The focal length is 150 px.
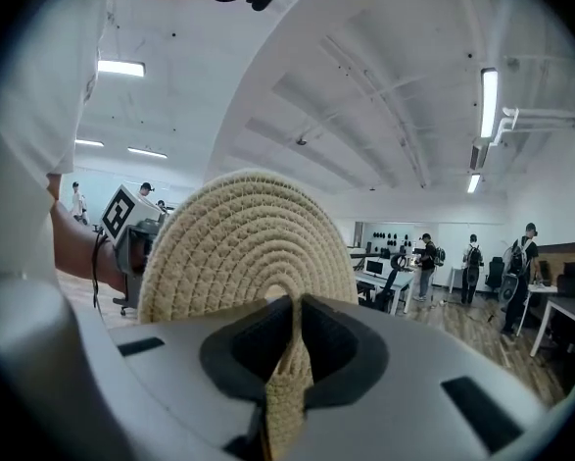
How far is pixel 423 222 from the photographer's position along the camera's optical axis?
4097 mm

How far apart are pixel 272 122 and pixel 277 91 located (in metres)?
0.92

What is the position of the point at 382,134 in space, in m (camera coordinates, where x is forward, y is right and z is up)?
(2.515, 2.062, 2.090)

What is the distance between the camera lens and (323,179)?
5.79 m

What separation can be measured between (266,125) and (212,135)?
177.1cm

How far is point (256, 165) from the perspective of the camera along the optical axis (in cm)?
519.6

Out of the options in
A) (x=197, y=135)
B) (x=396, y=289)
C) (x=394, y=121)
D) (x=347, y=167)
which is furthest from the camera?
(x=347, y=167)

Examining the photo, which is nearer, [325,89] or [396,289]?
[396,289]

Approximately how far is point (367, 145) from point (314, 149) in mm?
1450

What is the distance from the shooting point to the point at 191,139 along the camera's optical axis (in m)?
3.71

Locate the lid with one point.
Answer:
(244, 245)

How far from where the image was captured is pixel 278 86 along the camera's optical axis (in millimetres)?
1880

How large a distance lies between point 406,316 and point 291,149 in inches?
188.84

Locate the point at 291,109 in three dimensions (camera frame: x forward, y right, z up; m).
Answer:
(2.421, 0.048, 2.389)

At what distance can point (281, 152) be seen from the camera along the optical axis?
4.18 m

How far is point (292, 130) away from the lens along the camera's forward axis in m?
3.11

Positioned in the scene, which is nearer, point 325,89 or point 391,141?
point 325,89

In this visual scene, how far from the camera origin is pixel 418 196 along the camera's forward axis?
4186 millimetres
